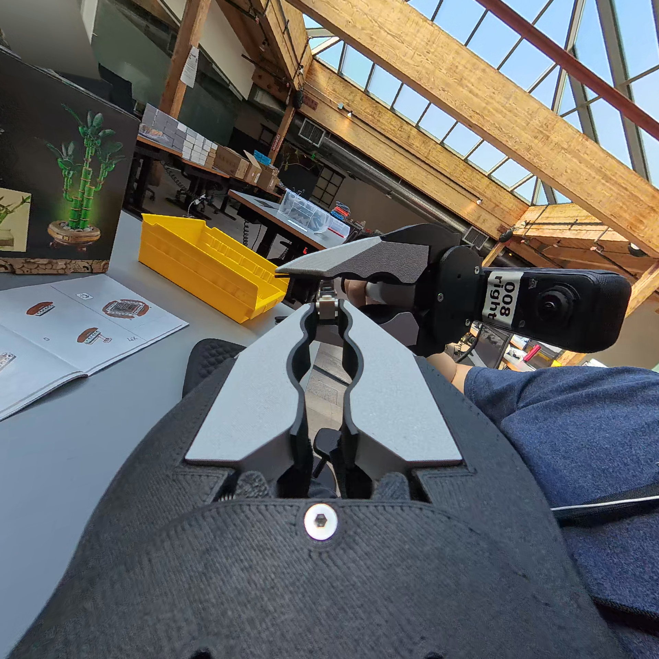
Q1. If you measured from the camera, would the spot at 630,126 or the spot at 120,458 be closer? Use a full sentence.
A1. From the camera's viewpoint, the closer of the spot at 630,126 and the spot at 120,458 is the spot at 120,458.

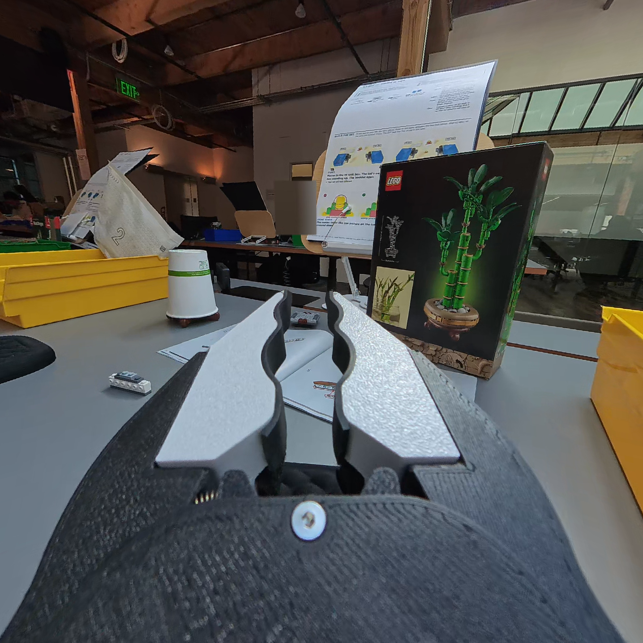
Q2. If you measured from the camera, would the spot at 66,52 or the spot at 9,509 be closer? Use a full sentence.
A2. From the camera's viewpoint, the closer of the spot at 66,52 and the spot at 9,509 is the spot at 9,509.

